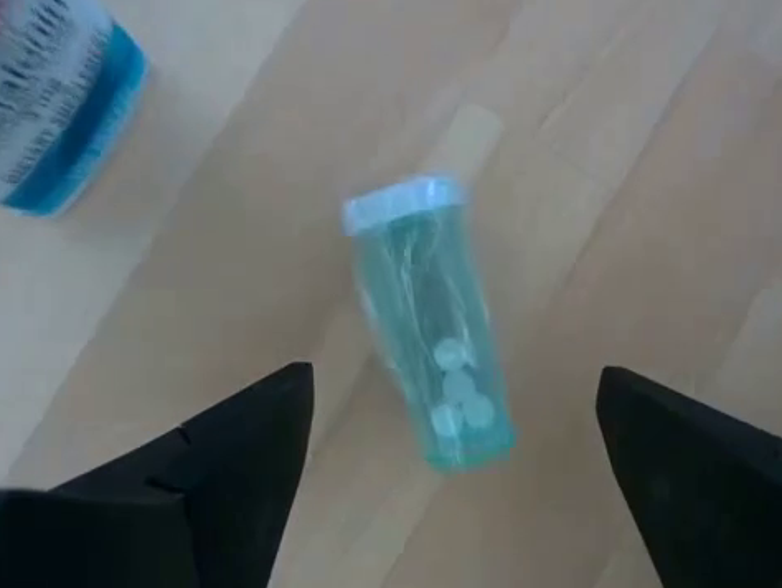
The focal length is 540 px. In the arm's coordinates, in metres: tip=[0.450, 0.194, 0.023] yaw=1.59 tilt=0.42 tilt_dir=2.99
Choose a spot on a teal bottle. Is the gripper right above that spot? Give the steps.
Teal bottle: at (426, 321)
Spot straight below the gripper: (445, 385)
Offset right in the picture ≈ -0.005 m
Offset up in the picture ≈ 0.015 m
Picture right, in the arm's axes = (cos(yaw), sin(yaw)) = (cos(1.59), sin(1.59)) = (-0.019, 1.000)
Picture up, in the arm's axes = (-sin(yaw), cos(yaw)) = (-1.000, -0.019)
Move = offset right × picture right + offset up × picture up = -0.005 × (-0.019, 1.000) + 0.015 × (-1.000, -0.019) = (-0.015, -0.005) m
Target = tip + move = (0.450, 0.194) + (-0.015, -0.005) = (0.435, 0.189) m
Length of the move = √((-0.015)² + (-0.005)²) = 0.016 m
Lined up (within 0.02 m)? 0.016 < 0.02, so yes
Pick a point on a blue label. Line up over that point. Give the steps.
Blue label: at (0, 98)
Spot straight below the gripper: (445, 385)
Offset right in the picture ≈ -0.080 m
Offset up in the picture ≈ 0.053 m
Picture right, in the arm's axes = (cos(yaw), sin(yaw)) = (cos(1.59), sin(1.59)) = (-0.019, 1.000)
Picture up, in the arm's axes = (-sin(yaw), cos(yaw)) = (-1.000, -0.019)
Move = offset right × picture right + offset up × picture up = -0.080 × (-0.019, 1.000) + 0.053 × (-1.000, -0.019) = (-0.051, -0.081) m
Target = tip + move = (0.450, 0.194) + (-0.051, -0.081) = (0.399, 0.113) m
Length of the move = √((-0.051)² + (-0.081)²) = 0.096 m
Already lined up (within 0.02 m)? 0.096 ≥ 0.02, so no
